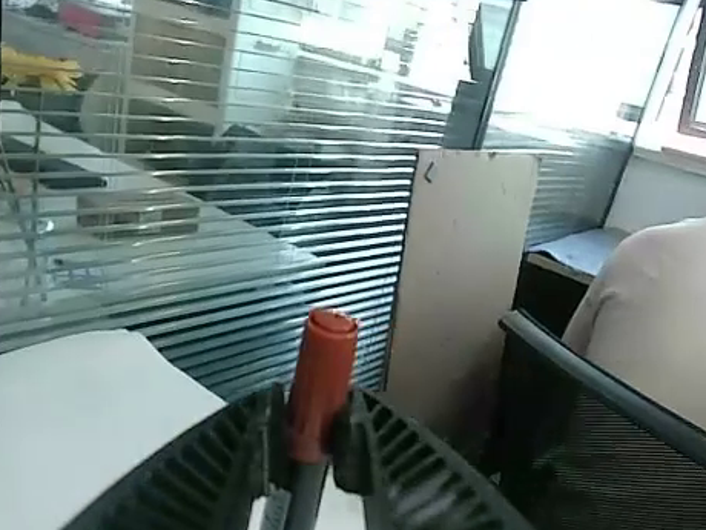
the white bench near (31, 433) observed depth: 622 millimeters.
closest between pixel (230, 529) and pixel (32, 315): Pixel (230, 529).
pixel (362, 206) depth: 1176 millimeters.
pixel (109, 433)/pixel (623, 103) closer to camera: Pixel (109, 433).
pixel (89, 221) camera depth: 814 millimeters.
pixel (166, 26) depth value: 800 millimeters.
